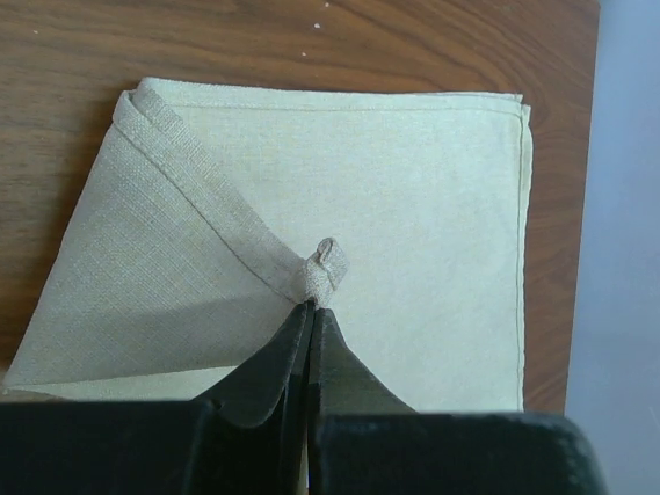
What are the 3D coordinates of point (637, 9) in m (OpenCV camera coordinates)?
(0.370, -0.286, 0.527)

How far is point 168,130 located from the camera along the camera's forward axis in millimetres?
179

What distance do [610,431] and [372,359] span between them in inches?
18.64

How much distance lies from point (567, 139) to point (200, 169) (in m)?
0.441

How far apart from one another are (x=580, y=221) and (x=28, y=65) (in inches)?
21.77

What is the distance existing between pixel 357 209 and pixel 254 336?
0.113 m

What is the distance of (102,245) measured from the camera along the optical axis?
168mm

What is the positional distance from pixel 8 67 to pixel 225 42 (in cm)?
8.6

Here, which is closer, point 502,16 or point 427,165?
point 427,165

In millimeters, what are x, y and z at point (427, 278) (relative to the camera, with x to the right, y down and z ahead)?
(70, 22, 325)

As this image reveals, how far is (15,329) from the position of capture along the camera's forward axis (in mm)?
161

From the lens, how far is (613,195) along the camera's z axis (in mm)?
557

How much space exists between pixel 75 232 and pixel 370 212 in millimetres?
163

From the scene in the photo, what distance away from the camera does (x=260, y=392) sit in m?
0.081

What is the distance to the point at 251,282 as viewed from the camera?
190mm

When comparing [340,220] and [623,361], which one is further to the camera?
[623,361]

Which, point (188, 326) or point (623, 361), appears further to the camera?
point (623, 361)

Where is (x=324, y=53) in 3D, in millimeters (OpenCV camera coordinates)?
(-3, -104, 242)

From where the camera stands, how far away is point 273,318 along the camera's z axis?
0.186m

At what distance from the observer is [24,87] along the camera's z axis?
15.5 centimetres

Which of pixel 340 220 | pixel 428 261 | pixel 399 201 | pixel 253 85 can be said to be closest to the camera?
pixel 253 85

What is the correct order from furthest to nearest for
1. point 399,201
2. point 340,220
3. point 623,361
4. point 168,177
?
1. point 623,361
2. point 399,201
3. point 340,220
4. point 168,177

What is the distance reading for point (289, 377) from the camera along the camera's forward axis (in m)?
0.089
